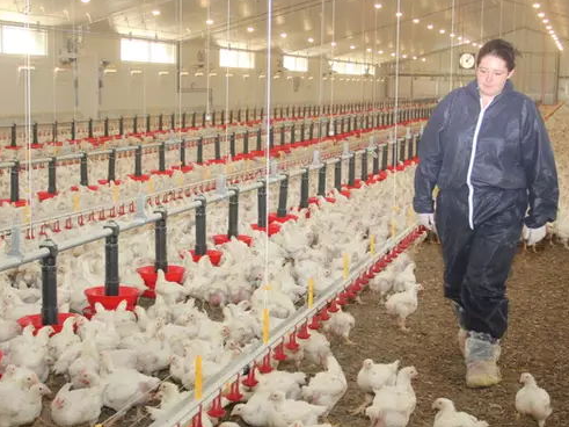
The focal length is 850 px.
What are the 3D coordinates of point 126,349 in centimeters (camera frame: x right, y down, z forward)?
(-94, 81, 509)

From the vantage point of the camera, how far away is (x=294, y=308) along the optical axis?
622 centimetres

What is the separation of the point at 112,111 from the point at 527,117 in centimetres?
2196

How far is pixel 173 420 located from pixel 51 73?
752 inches

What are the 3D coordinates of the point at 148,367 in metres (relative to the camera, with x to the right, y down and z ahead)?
(-0.82, 0.93, 5.16)

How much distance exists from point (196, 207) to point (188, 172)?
6228mm

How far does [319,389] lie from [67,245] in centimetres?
250

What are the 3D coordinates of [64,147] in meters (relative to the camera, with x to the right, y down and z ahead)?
(-4.26, -1.27, 16.51)

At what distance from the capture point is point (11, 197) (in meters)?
11.3

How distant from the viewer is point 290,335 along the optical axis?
5733 millimetres

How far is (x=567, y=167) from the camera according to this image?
17.3m

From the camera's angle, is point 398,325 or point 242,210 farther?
point 242,210

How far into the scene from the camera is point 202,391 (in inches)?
173

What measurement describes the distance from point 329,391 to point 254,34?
1008 inches

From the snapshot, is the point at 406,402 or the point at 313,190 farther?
the point at 313,190

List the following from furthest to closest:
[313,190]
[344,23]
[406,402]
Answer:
[344,23] → [313,190] → [406,402]

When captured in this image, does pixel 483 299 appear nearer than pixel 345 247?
Yes

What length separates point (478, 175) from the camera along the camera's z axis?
15.4 feet

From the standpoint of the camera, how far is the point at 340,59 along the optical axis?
39.4 metres

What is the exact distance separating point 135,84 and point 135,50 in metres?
1.01

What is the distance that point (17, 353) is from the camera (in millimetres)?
4962

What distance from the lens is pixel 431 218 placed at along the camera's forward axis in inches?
196

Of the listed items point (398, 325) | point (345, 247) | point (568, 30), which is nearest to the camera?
point (398, 325)
